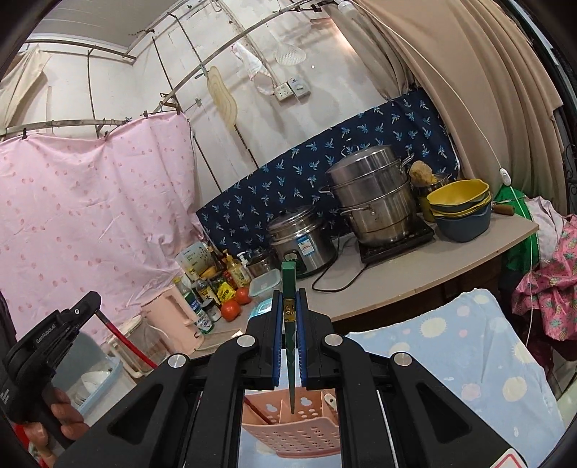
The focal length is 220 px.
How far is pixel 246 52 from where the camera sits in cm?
78.2

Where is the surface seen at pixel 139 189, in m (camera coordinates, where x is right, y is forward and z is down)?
(-0.779, 0.941, -0.272)

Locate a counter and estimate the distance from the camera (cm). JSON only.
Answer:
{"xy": [415, 270], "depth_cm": 58.9}

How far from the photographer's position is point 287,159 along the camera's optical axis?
1052 millimetres

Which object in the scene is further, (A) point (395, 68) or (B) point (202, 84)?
(B) point (202, 84)

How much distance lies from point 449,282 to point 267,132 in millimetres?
1131

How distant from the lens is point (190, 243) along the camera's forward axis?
1238 mm

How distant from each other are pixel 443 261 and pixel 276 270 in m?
0.680

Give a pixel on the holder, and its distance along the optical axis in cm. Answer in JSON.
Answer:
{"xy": [292, 428], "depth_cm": 21.5}

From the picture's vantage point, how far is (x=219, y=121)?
1162 mm

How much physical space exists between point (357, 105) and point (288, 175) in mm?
542

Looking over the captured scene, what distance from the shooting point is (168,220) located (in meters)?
1.065

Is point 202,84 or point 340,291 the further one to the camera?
point 202,84

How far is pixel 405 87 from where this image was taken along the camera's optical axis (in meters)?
0.793

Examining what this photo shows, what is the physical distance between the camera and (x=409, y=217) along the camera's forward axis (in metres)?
0.699

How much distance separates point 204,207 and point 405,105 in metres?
1.232

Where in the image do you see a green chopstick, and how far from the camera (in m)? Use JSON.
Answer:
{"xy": [289, 338], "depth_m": 0.112}

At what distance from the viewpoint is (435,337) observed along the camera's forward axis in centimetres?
36.7

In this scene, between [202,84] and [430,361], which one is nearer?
[430,361]

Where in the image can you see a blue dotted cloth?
(480, 353)

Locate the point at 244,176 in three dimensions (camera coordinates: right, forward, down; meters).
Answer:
(-0.268, 1.256, -0.383)
